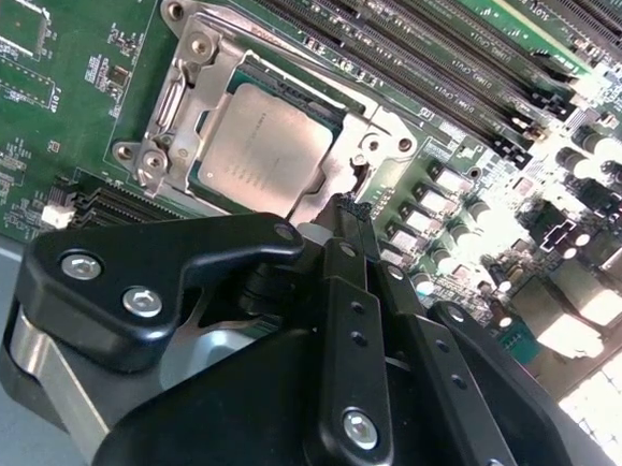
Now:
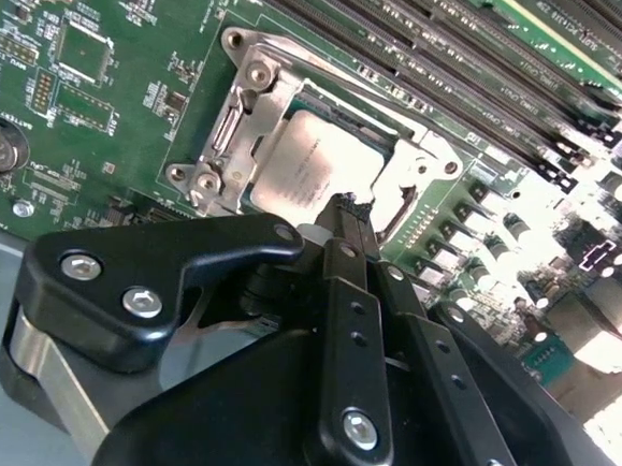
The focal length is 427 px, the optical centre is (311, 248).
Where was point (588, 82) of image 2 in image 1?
[536, 50]
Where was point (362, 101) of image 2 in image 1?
[310, 74]
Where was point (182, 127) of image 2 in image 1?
[126, 103]
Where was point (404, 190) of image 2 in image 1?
[356, 168]
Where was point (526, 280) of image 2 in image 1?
[490, 264]
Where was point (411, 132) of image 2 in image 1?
[363, 107]
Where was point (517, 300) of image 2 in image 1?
[481, 284]
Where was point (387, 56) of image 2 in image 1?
[332, 26]
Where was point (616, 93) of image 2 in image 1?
[563, 62]
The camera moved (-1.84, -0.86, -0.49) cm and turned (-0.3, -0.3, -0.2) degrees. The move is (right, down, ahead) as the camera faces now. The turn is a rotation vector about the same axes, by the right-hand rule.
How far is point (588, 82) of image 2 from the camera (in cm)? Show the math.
Match in image 1: (536, 50)
Lens distortion: small
Corrected for the turn = (536, 50) rotated by (0.3, 0.3, 0.2) degrees = (540, 48)
Disparity in x = 540 - 588 = -48 px
Pixels from centre = 540 - 311 = 229 px
Depth = (focal length * move right - pixels from centre * move ahead) / disparity = (427 * (-1.84) - 229 * (-0.49)) / (-48) = (-785.68 - (-112.21)) / (-48) = -673.47 / (-48) = 14.0 cm
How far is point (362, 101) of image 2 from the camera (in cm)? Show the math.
Match in image 1: (310, 74)
Lens distortion: small
Corrected for the turn = (310, 74) rotated by (0.3, 0.3, 0.2) degrees = (313, 71)
Disparity in x = 313 - 362 = -49 px
Pixels from centre = 313 - 311 = 2 px
Depth = (focal length * move right - pixels from centre * move ahead) / disparity = (427 * (-1.84) - 2 * (-0.49)) / (-49) = (-785.68 - (-0.98)) / (-49) = -784.7 / (-49) = 16.0 cm
